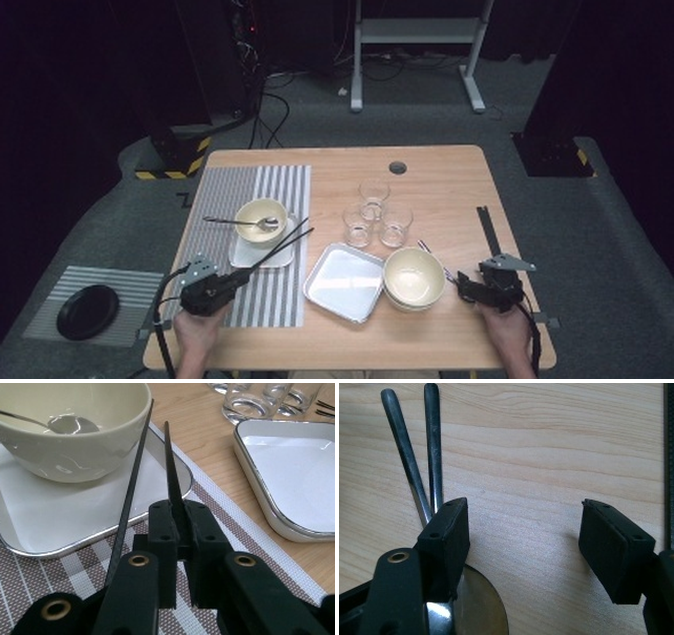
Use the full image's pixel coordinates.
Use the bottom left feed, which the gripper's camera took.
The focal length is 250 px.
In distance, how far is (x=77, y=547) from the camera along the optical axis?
165 millimetres

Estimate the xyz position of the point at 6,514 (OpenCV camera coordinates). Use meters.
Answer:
(-0.118, 0.004, 0.173)

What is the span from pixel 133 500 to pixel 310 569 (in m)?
0.148

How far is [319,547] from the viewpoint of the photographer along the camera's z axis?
0.213 m

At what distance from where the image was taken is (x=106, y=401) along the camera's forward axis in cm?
22.9

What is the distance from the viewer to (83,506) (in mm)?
194

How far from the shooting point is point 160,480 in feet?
0.742

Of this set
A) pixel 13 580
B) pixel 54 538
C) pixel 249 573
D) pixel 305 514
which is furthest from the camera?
pixel 305 514

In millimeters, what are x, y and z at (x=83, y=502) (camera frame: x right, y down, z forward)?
(-68, -5, 196)

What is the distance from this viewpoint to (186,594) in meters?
0.165

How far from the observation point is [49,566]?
0.530 feet

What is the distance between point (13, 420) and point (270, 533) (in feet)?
0.745

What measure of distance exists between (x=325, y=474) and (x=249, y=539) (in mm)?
134

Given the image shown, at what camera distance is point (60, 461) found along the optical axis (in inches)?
6.25

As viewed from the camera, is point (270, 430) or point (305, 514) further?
point (270, 430)

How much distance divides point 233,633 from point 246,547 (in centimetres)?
13.9

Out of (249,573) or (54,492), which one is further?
(54,492)
